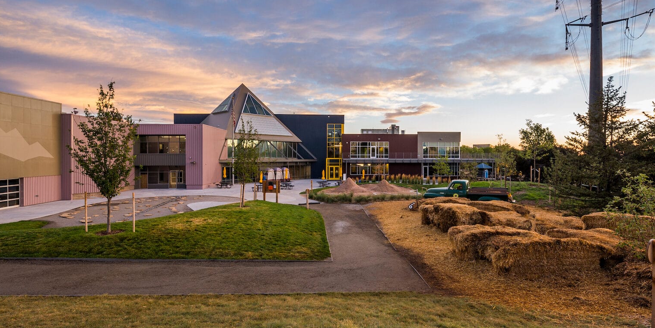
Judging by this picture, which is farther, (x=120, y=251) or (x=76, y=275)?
(x=120, y=251)

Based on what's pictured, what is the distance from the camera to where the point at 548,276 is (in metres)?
8.56

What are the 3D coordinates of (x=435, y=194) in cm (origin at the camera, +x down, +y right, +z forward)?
(222, 775, 2319)

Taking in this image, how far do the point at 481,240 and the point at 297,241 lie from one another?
6875 millimetres

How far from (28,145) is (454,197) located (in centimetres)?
3077

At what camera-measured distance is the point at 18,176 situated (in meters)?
22.9

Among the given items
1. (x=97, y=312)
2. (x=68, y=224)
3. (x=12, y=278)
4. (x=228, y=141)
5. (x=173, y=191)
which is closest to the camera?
(x=97, y=312)

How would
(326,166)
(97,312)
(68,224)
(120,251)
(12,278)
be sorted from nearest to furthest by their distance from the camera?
(97,312)
(12,278)
(120,251)
(68,224)
(326,166)

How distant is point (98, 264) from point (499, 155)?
46576 mm

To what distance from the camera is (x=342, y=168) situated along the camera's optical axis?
53.2 meters

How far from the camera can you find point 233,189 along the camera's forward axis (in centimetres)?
3573

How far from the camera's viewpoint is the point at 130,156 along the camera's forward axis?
45.1 ft

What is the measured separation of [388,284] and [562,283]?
4314 millimetres

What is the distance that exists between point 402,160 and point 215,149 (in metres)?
27.6

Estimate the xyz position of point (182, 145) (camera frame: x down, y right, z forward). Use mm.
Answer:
(-2134, -16876, 36895)

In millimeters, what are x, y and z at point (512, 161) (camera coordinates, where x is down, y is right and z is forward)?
(-300, 19623, 34548)

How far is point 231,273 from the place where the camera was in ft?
31.7

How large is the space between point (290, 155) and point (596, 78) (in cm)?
3710

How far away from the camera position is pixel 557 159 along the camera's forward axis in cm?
2315

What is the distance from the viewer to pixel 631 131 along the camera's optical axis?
56.9ft

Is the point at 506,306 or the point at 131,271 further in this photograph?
the point at 131,271

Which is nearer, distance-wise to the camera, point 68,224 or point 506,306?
point 506,306

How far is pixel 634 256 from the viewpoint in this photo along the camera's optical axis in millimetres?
8234
